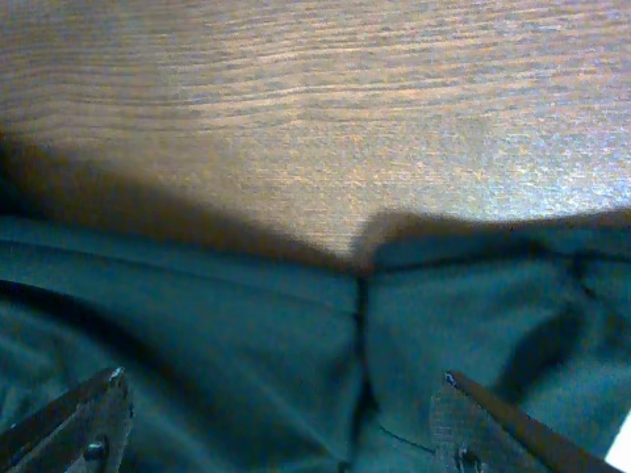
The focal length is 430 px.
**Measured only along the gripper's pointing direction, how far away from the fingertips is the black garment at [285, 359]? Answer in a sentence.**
For the fingertips to be even with the black garment at [285, 359], the arm must advance 0.125 m.

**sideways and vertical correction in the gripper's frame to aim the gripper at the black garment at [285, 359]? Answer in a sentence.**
In the gripper frame, pointing the fingers straight at the black garment at [285, 359] calls for a shift of 0.003 m to the right and 0.099 m down.

